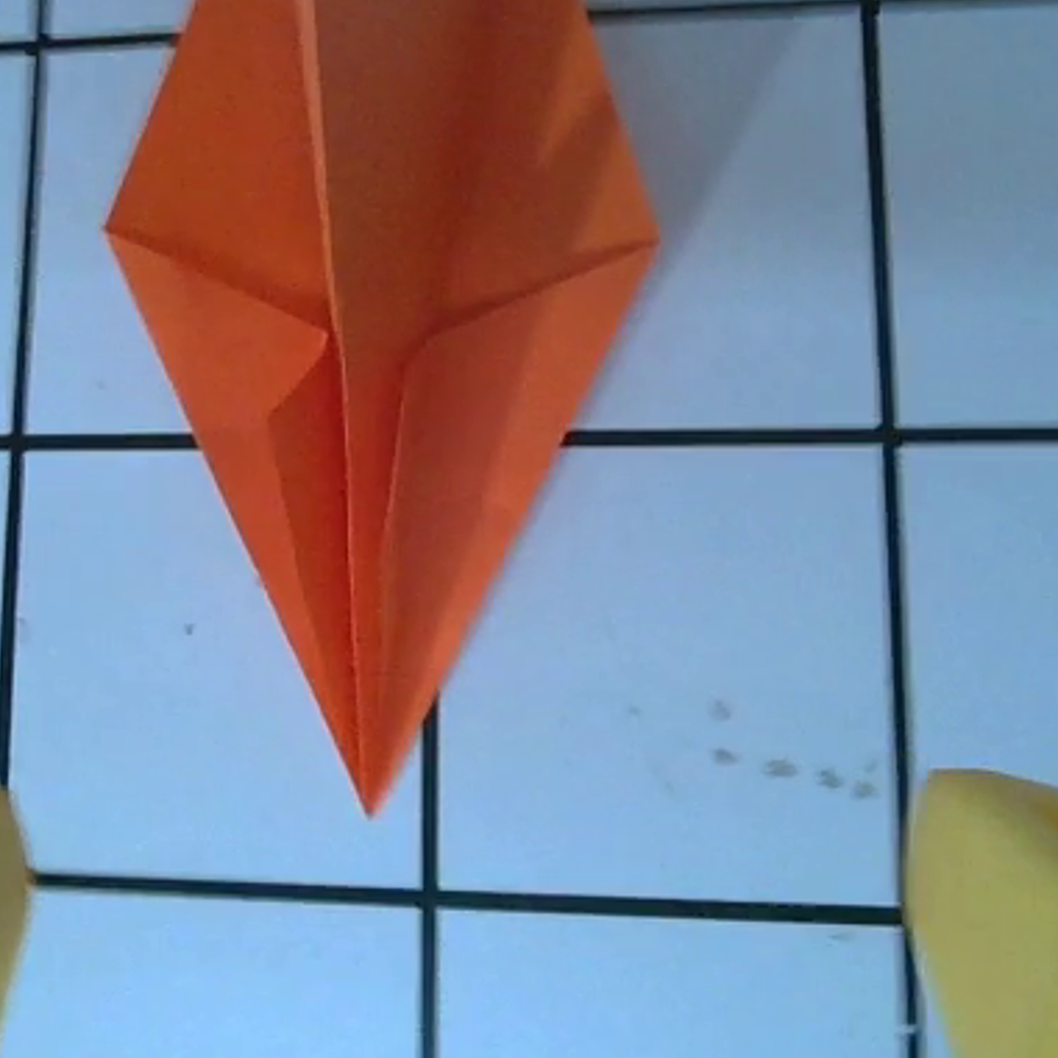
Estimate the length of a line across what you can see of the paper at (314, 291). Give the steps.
Actual size ≈ 11.4 cm
Edges: (111, 210), (584, 400)
Apparent size = √((584 - 111)² + (400 - 210)²) = 510 px
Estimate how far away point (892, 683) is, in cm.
23.1
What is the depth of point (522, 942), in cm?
23.4
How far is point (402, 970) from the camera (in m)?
0.236
